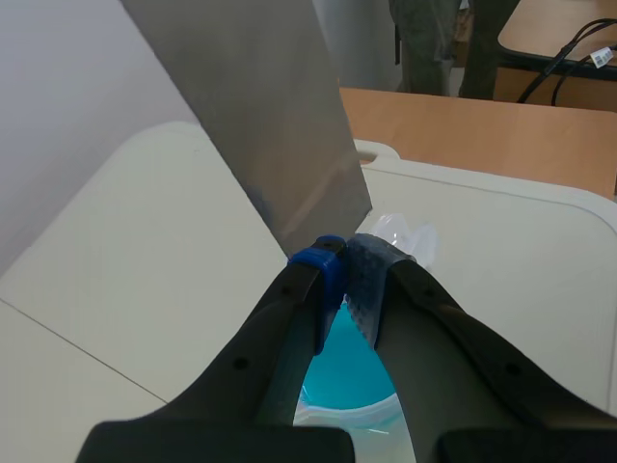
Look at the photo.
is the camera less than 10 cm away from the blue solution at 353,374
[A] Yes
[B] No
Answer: [B]
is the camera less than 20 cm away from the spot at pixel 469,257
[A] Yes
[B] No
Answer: [B]
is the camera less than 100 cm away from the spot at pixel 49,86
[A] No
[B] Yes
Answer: [B]
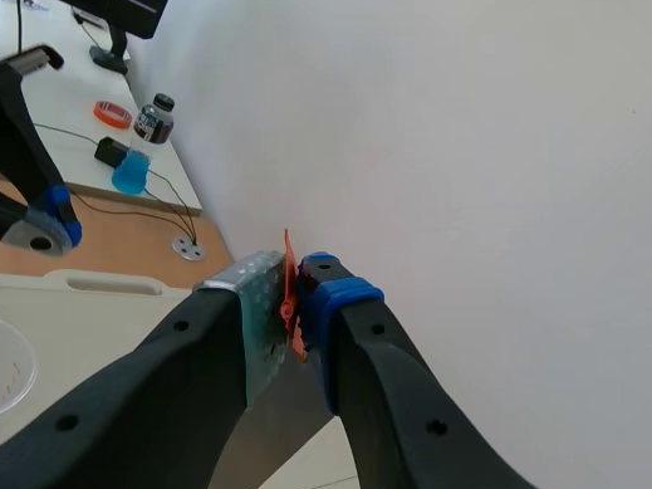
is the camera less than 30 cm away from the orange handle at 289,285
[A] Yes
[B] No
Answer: [A]
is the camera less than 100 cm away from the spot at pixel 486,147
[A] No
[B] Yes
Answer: [B]
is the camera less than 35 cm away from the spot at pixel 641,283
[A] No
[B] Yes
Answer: [A]
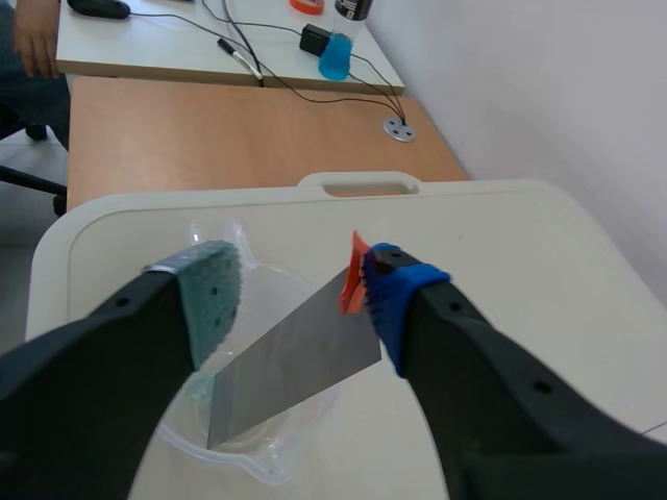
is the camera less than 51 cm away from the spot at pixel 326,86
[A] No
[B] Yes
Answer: [A]
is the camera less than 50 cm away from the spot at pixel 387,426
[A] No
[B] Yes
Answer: [B]
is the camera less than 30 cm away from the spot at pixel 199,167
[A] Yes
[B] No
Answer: [B]
